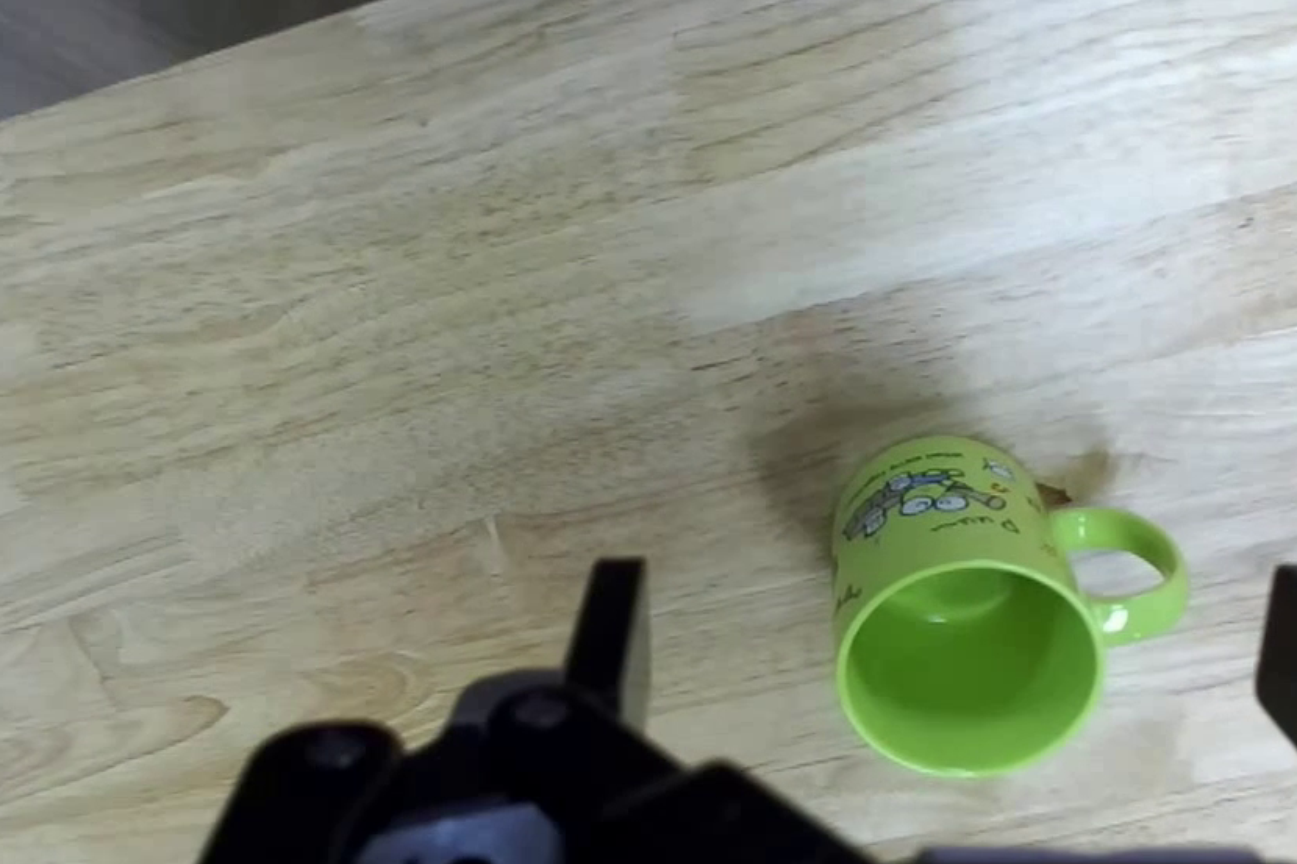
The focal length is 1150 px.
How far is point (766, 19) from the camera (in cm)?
37.2
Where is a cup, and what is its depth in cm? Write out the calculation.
Pixel: (972, 628)
Edges: (908, 765), (1038, 495)
Apparent size = √((1038 - 908)² + (765 - 495)²) = 300 px
True size ≈ 10.2 cm
Depth = focal length × true size / apparent size = 1150 × 10.2 / 300 = 39.1 cm
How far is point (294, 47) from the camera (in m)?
0.38
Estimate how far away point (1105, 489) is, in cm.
44.0
